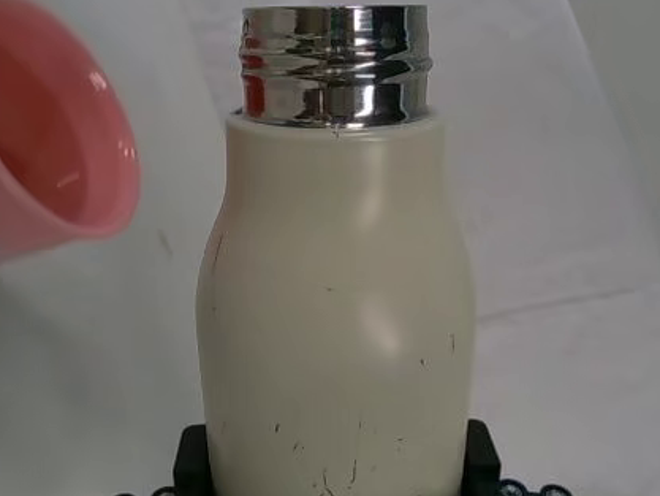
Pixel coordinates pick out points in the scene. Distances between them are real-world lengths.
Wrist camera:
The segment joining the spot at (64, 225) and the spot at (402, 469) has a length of 98 mm.
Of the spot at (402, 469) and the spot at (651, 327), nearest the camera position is the spot at (402, 469).
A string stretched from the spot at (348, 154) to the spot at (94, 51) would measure 299 mm.
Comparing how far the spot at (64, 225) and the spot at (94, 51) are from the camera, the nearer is the spot at (64, 225).
